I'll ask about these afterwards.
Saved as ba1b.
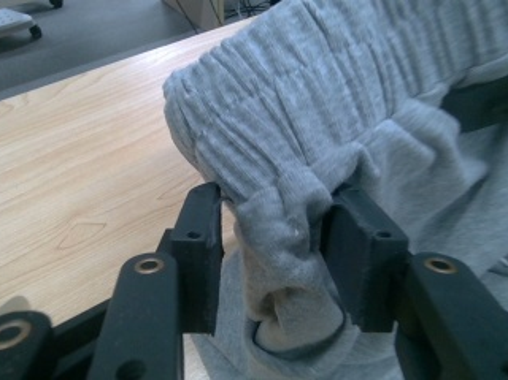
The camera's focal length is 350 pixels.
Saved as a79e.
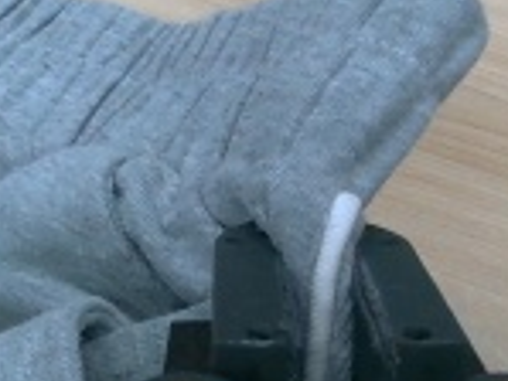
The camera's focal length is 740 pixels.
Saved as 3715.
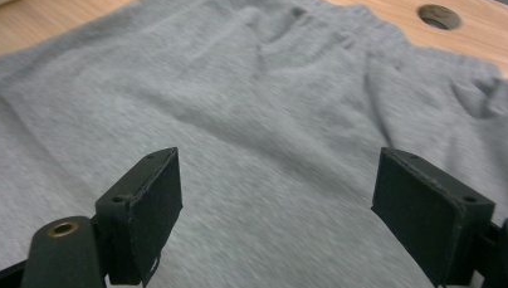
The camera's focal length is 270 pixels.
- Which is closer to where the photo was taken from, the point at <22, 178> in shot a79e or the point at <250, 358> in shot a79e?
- The point at <250, 358> in shot a79e is in front.
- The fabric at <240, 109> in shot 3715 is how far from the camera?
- Around 22.0 cm.
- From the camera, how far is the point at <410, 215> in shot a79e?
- It's 19.0 cm away.
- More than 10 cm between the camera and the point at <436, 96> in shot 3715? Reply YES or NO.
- YES
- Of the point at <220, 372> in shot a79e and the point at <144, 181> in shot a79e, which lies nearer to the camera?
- Looks like the point at <220, 372> in shot a79e.
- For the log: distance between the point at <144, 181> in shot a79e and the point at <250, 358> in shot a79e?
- Best guess: 9.1 cm.
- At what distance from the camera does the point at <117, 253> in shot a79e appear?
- Roughly 15.9 cm.
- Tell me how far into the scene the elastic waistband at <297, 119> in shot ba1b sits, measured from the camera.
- It's roughly 9.6 cm from the lens.
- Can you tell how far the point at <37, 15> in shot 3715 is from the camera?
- About 28.0 cm from the camera.
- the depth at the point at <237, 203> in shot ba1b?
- The depth is 9.9 cm.
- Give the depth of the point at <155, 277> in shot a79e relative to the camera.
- Somewhere near 15.7 cm.
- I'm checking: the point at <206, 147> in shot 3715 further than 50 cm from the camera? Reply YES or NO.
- NO
